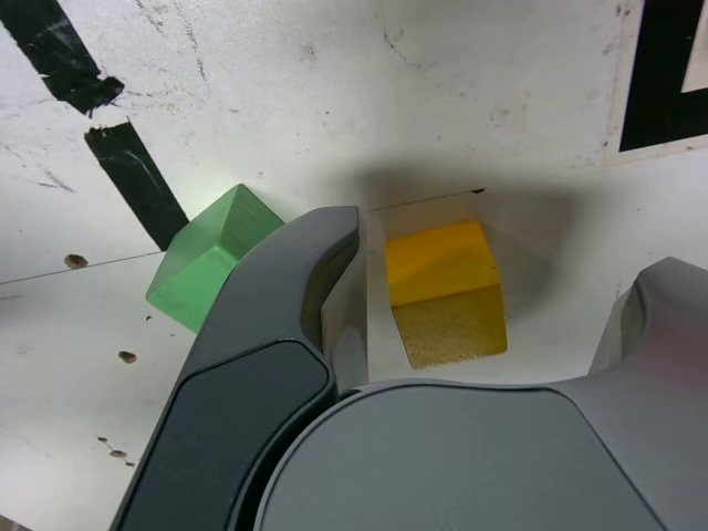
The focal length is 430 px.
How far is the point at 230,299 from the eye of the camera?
0.283ft

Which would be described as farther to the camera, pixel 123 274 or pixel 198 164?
pixel 123 274

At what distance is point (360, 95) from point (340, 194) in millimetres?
40

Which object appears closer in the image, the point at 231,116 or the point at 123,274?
the point at 231,116

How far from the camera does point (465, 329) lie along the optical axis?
159mm

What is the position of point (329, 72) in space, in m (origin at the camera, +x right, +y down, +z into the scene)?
(-0.007, -0.065, 0.144)

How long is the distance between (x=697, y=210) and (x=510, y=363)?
116 mm

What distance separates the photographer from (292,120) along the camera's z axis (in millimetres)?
155

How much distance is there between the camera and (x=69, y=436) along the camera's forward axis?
0.959ft

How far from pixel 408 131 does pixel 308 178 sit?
0.140ft

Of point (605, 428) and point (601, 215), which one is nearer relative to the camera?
point (605, 428)

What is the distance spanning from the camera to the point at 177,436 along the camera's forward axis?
63 mm

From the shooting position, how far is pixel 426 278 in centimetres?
15.8

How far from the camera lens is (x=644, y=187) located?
0.566 feet

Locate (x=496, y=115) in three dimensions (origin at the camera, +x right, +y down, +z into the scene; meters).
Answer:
(0.052, -0.054, 0.154)

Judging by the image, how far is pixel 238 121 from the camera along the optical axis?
0.15m

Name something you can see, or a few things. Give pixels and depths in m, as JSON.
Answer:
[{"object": "green cube", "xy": [205, 260], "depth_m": 0.140}, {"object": "yellow cube", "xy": [443, 288], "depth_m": 0.151}]

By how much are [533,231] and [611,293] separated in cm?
6.1
